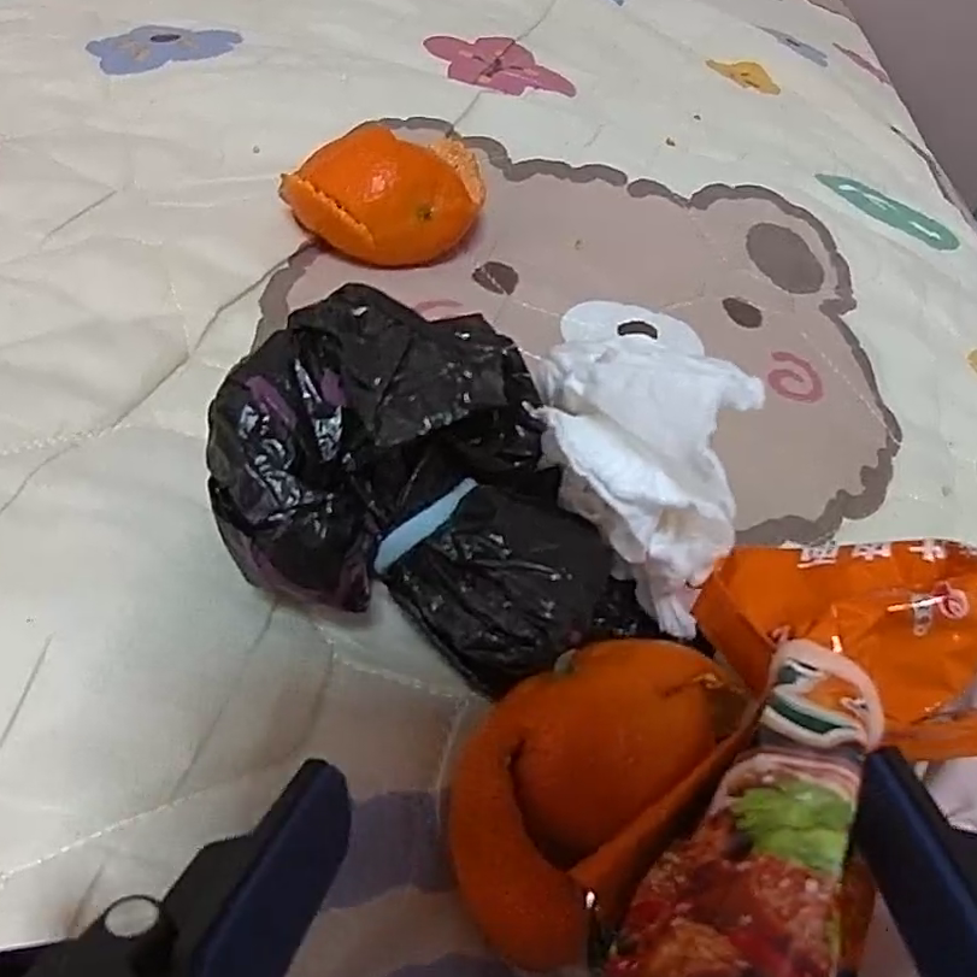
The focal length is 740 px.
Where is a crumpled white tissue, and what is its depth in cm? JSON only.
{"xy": [660, 436], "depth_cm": 13.5}
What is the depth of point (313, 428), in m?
0.130
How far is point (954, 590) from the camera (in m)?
0.138
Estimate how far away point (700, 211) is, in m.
0.279
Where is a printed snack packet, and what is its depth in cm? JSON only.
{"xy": [745, 933], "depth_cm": 7.9}
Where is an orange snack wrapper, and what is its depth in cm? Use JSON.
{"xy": [877, 631], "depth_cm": 13.4}
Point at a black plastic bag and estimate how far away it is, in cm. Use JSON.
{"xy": [383, 472], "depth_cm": 13.8}
